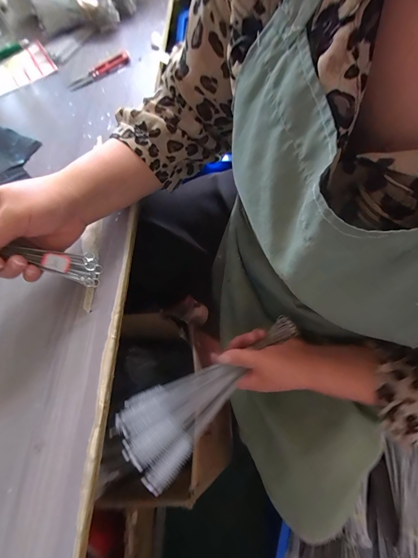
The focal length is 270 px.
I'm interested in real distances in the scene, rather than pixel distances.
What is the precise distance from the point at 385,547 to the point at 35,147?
91.6 cm

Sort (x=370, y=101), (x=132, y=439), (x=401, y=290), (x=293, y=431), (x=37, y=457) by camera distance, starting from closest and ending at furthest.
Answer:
(x=370, y=101)
(x=401, y=290)
(x=37, y=457)
(x=132, y=439)
(x=293, y=431)

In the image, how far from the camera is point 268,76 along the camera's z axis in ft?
0.593

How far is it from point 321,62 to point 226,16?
13.7cm

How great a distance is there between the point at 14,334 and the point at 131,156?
0.237m

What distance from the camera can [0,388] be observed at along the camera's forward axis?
0.903 feet

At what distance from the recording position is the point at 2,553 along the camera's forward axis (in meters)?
0.223

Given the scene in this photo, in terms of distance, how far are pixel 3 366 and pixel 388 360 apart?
41.2 cm

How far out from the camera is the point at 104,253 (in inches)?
12.97

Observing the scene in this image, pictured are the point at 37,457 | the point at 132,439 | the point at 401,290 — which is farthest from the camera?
the point at 132,439

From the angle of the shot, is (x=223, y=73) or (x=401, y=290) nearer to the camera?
(x=401, y=290)

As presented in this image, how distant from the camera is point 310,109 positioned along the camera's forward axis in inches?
6.38

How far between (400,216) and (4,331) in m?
0.382

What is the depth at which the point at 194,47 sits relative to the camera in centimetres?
26.4

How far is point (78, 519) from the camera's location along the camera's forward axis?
22.8cm

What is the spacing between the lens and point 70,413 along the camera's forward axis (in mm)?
259

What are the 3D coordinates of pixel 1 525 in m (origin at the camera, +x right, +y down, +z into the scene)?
(-0.178, 0.211, 0.231)

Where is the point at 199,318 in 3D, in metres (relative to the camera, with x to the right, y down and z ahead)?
(-0.031, 0.123, 0.839)

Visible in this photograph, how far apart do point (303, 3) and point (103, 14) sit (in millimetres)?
560

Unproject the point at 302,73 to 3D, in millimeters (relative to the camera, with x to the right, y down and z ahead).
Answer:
(55, -121, 159)

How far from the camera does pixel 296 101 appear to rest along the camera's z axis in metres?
0.166

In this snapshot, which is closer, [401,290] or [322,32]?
[322,32]

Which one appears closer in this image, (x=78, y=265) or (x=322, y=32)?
(x=322, y=32)
